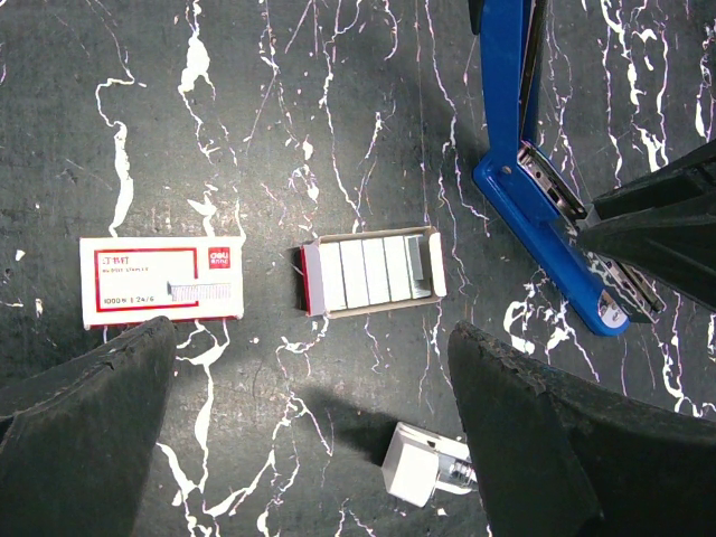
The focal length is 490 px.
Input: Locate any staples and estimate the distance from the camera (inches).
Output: (373,272), 10.2 inches
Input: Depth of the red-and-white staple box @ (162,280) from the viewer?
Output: 8.1 inches
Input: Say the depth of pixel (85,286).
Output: 7.6 inches
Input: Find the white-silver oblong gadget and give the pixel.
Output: (425,464)
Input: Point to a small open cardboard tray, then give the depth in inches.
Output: (436,263), 10.4 inches
